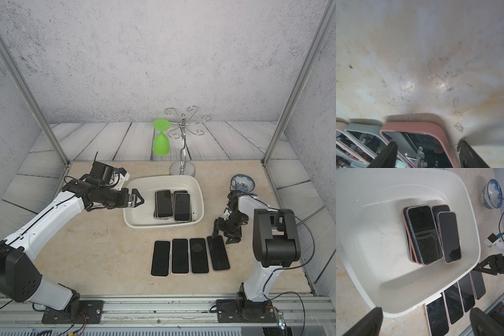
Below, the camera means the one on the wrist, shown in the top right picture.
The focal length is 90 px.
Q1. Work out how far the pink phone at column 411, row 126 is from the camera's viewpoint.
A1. 9.1 cm.

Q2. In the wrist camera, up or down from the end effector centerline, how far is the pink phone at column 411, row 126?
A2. 1.7 cm up.

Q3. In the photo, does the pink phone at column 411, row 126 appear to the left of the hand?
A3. Yep.

